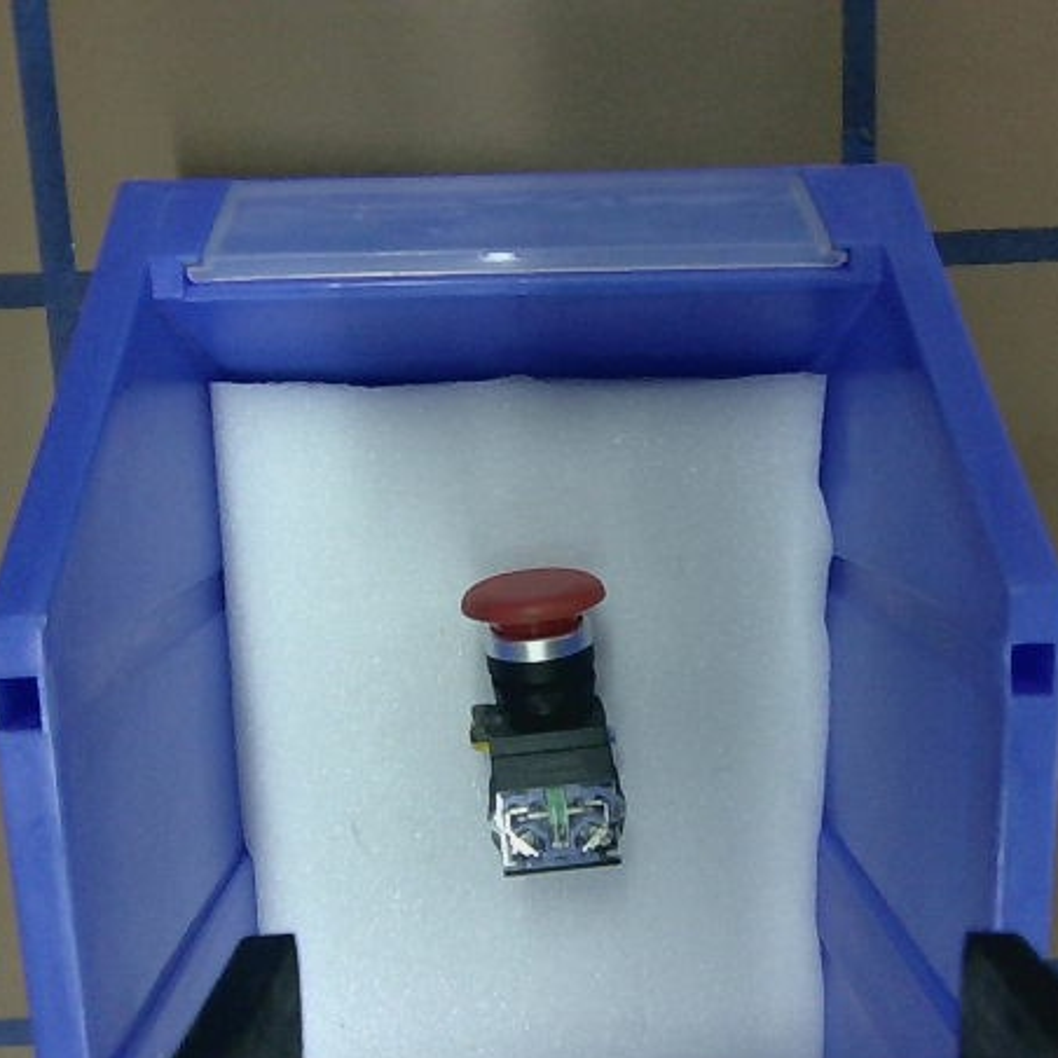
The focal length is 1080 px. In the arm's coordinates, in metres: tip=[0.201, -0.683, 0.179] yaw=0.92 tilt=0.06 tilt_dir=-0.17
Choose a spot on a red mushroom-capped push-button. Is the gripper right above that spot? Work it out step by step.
Red mushroom-capped push-button: pixel (527, 602)
Going straight down, the gripper lands at: (590, 706)
Error right in the image ~ -0.016 m
Error up in the image ~ 0.029 m
Image right, in the arm's axes = (cos(yaw), sin(yaw)) = (cos(0.92), sin(0.92)) = (0.606, 0.796)
Image up, in the arm's axes = (-sin(yaw), cos(yaw)) = (-0.796, 0.606)
Move = error right * image right + error up * image up = -0.016 * (0.606, 0.796) + 0.029 * (-0.796, 0.606) = (-0.033, 0.005) m
New position = tip + move = (0.201, -0.683) + (-0.033, 0.005) = (0.168, -0.678) m
Length of the move = sqrt((-0.033)**2 + 0.005**2) = 0.033 m
Lined up (within 0.02 m)? 0.033 >= 0.02, so no
